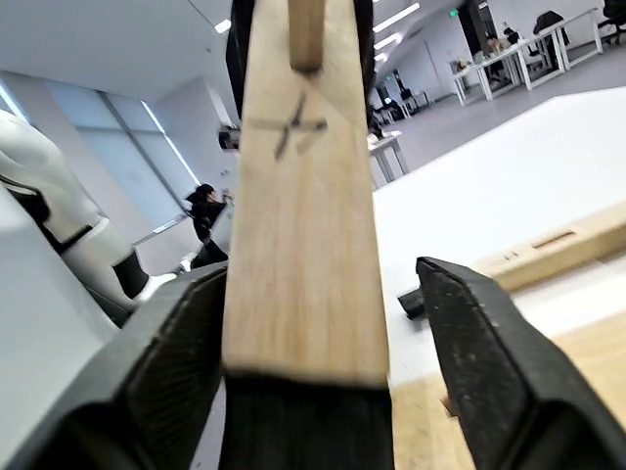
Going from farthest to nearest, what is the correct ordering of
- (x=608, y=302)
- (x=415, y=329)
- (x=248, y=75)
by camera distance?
(x=415, y=329) → (x=608, y=302) → (x=248, y=75)

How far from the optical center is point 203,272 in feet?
0.26

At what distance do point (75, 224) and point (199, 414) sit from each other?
1.028 feet

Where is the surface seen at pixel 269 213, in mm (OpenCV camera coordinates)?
(-15, -10, 83)

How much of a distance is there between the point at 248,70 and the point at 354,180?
0.05m

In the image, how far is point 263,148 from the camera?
9.0 centimetres

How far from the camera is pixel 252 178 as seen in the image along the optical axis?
0.286 feet

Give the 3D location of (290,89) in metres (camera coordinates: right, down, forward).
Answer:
(-0.010, -0.051, 0.094)

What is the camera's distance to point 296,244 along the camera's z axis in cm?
8.0

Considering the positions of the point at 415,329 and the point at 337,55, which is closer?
the point at 337,55

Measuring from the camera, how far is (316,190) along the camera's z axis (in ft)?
0.28

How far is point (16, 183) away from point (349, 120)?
30.4 centimetres

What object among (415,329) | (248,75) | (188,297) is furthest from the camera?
(415,329)

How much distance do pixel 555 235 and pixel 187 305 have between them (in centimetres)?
28.6

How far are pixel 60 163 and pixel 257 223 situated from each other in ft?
1.03

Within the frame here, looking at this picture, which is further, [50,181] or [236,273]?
[50,181]

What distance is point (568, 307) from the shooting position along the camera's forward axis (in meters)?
0.20

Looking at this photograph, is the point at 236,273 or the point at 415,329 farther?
the point at 415,329

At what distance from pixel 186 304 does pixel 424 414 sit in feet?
0.60

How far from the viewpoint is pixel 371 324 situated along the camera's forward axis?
0.08 m

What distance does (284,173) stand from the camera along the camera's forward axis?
88 mm

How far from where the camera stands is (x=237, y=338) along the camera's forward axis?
74mm

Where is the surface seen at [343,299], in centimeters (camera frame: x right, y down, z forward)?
(0.5, 1.3, 7.6)
